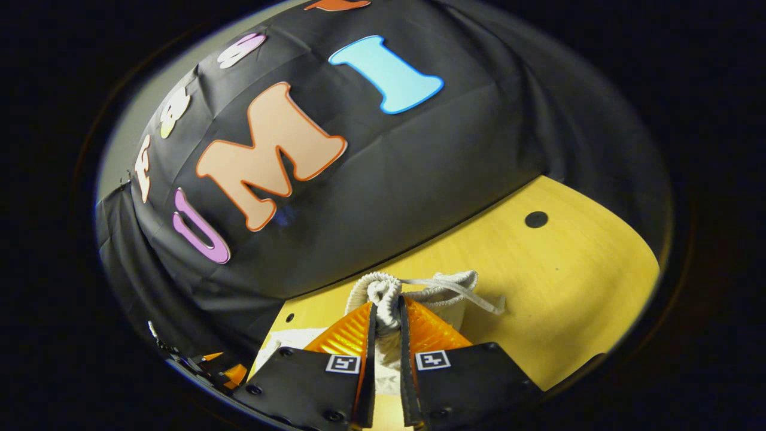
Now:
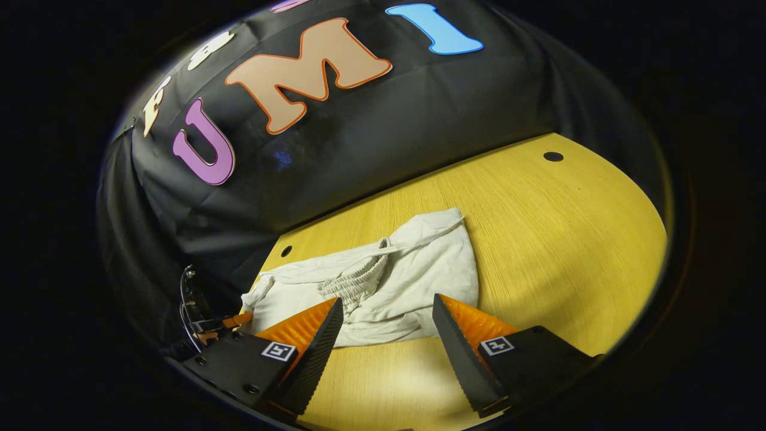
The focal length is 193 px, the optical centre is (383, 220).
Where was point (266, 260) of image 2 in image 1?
[273, 322]
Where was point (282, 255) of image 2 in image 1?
[287, 320]
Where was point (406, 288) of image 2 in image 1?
hidden
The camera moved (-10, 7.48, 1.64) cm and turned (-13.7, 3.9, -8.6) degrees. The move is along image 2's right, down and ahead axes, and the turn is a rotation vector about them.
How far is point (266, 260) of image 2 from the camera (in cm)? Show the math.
Same point in image 1: (273, 322)
Lens distortion: too large to triangulate
Depth: about 63.4 cm
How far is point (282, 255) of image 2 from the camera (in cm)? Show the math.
Same point in image 1: (287, 320)
Lens distortion: too large to triangulate
Depth: about 58.3 cm
